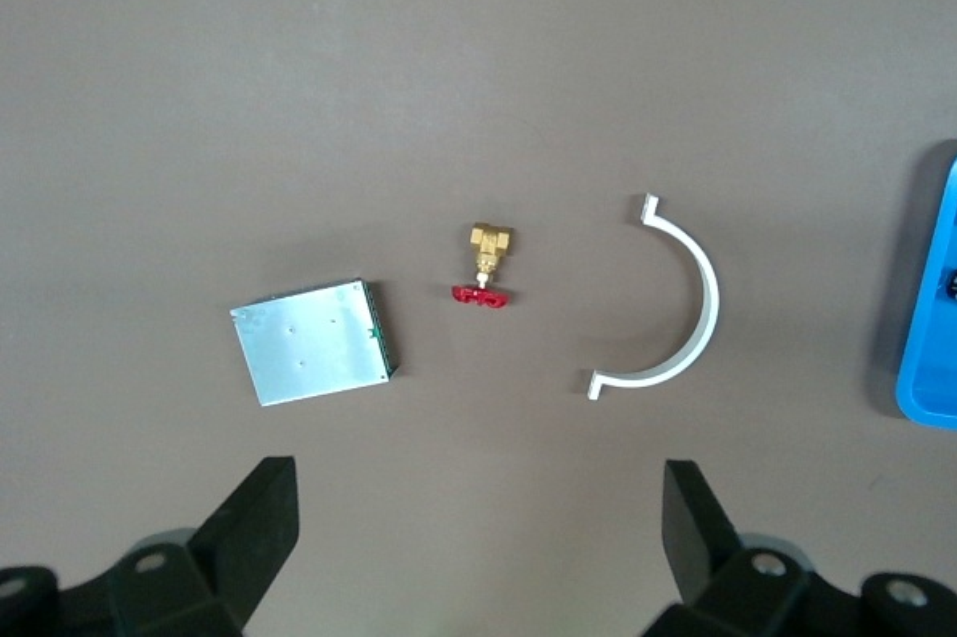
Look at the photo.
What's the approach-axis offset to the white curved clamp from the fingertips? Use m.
0.409

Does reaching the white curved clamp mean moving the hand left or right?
right

